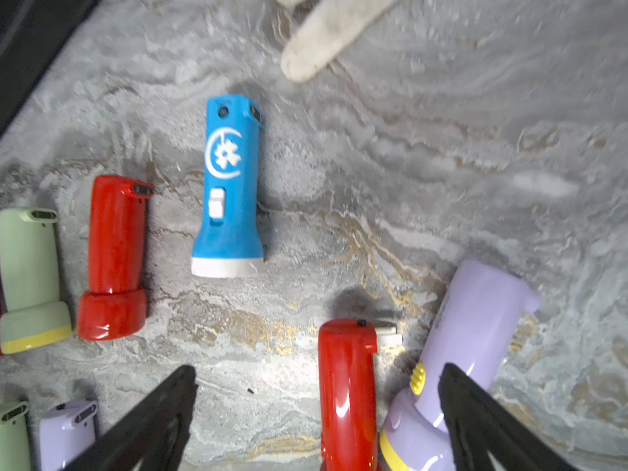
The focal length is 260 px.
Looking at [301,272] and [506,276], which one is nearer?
[506,276]

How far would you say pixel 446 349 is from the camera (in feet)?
0.49

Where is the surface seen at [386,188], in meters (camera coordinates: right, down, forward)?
(0.051, -0.031, 0.183)

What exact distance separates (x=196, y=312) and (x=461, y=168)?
23.0cm

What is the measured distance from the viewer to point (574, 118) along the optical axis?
5.99 inches

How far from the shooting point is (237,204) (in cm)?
17.8

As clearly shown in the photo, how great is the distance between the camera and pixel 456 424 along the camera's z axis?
85mm

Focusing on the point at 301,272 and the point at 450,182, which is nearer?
the point at 450,182

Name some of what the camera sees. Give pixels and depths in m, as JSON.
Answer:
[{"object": "lilac flashlight", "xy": [475, 326], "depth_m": 0.143}, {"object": "red flashlight", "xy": [347, 387], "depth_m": 0.165}, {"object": "bench", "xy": [524, 184], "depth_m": 0.160}]

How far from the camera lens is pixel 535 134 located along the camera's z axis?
0.517 ft

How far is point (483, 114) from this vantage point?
165 mm

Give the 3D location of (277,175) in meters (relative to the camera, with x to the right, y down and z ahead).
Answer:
(-0.028, -0.043, 0.204)

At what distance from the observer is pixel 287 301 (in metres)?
0.21

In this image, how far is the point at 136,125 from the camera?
0.781ft

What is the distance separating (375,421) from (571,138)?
0.20 meters

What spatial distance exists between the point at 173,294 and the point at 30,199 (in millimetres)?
196

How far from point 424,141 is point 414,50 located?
0.06m

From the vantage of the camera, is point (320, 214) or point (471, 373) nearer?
point (471, 373)
